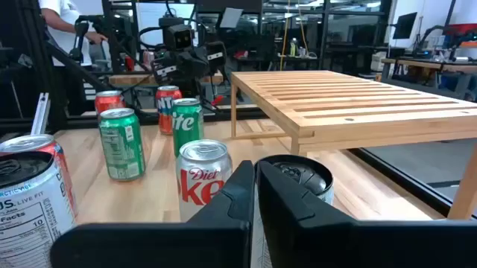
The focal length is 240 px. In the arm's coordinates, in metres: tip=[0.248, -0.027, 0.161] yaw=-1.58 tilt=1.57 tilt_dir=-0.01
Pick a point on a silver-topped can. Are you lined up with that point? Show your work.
Silver-topped can: at (204, 160)
Where the gripper would land if it went straight down: below the image
Error right in the image ≈ -0.043 m
Error up in the image ≈ 0.134 m
Image right, in the arm's axes = (cos(yaw), sin(yaw)) = (cos(-1.58), sin(-1.58)) = (-0.009, -1.000)
Image up, in the arm's axes = (-sin(yaw), cos(yaw)) = (1.000, -0.009)
Move = error right × image right + error up × image up = -0.043 × (-0.009, -1.000) + 0.134 × (1.000, -0.009) = (0.134, 0.042) m
Goal = tip + move = (0.248, -0.027) + (0.134, 0.042) = (0.382, 0.015) m
Distance to move = √(0.134² + 0.042²) = 0.140 m
Lined up (within 0.02 m)? 0.140 ≥ 0.02, so no
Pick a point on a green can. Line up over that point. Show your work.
Green can: at (120, 129)
Where the gripper would land if it went straight down: below the image
Error right in the image ≈ -0.203 m
Error up in the image ≈ 0.280 m
Image right, in the arm's axes = (cos(yaw), sin(yaw)) = (cos(-1.58), sin(-1.58)) = (-0.009, -1.000)
Image up, in the arm's axes = (-sin(yaw), cos(yaw)) = (1.000, -0.009)
Move = error right × image right + error up × image up = -0.203 × (-0.009, -1.000) + 0.280 × (1.000, -0.009) = (0.282, 0.200) m
Goal = tip + move = (0.248, -0.027) + (0.282, 0.200) = (0.530, 0.173) m
Distance to move = √(0.282² + 0.200²) = 0.346 m
Lined up before the move (within 0.02 m)? 0.346 ≥ 0.02, so no
